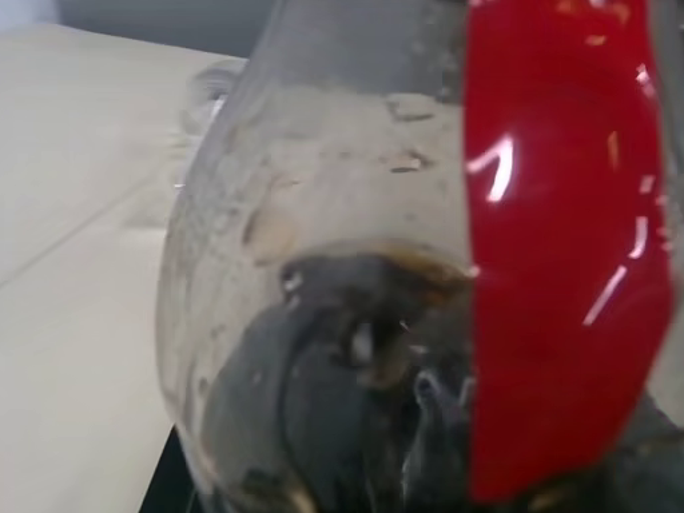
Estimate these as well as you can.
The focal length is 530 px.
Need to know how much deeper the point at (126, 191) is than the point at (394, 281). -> roughly 19.9 cm
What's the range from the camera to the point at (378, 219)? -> roughly 19.6 cm
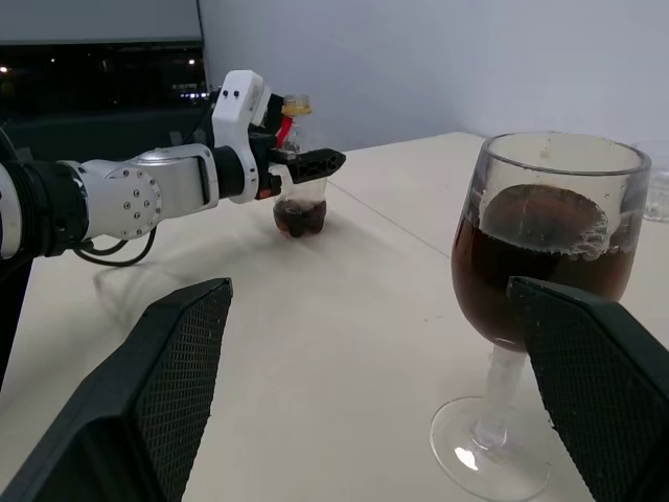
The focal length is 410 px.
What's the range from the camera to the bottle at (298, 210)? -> roughly 44.9 cm
